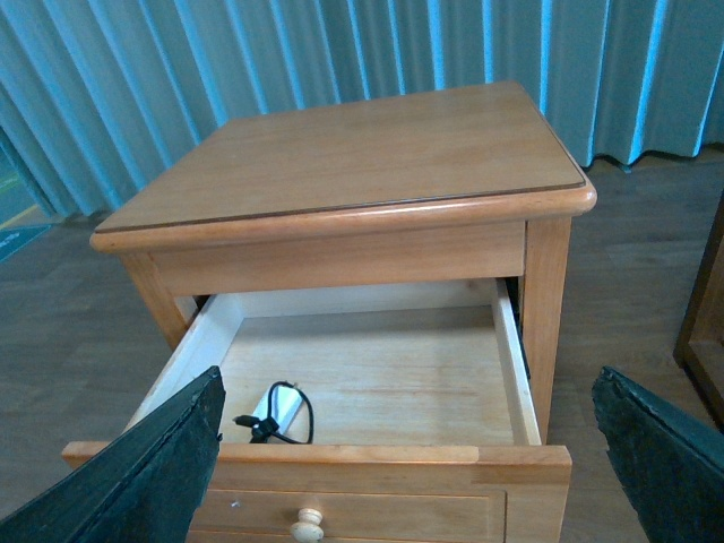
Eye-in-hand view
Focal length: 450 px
Seen from the hand camera, aiming at the round knob located at (307, 526) calls for a shift down.
I need to move sideways to line up with the round knob located at (307, 526), and the move is 5cm left.
Ignoring sideways offset, the round knob located at (307, 526) is ahead of the fingertips along the gripper's axis by 11cm.
